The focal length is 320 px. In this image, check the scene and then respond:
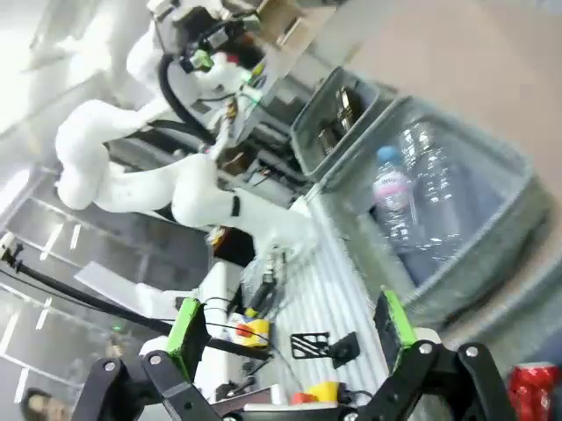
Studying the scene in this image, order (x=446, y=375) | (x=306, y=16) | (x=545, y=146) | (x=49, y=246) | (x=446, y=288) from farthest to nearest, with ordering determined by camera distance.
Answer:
(x=49, y=246) > (x=306, y=16) > (x=545, y=146) > (x=446, y=288) > (x=446, y=375)

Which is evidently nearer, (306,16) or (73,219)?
(306,16)

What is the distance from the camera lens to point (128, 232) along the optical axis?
355.7 centimetres

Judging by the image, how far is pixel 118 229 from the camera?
3501 millimetres

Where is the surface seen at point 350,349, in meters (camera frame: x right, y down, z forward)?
(0.145, 0.277, 0.620)

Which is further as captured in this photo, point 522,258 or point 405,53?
point 405,53

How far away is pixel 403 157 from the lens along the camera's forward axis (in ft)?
1.577

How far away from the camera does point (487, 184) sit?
0.347 m

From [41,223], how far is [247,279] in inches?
131.42

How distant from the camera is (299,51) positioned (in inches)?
80.24

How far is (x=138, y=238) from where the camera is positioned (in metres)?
3.604

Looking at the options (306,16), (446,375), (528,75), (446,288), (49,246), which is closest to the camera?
(446,375)

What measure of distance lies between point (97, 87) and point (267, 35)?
2.656 m

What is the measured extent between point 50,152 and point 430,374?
4.664 meters

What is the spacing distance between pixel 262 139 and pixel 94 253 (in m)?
2.406

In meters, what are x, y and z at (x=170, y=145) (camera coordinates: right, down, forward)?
(-1.598, -1.047, 4.326)

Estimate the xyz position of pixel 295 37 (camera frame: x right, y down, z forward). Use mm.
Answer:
(102, -1352, 2124)

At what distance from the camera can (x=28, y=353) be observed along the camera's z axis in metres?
2.199

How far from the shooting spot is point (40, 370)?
2.196 meters

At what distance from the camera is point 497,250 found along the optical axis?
0.808 feet

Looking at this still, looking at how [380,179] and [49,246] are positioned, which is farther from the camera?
[49,246]

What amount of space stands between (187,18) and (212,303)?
33.76 inches

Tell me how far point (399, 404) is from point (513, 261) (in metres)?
0.270
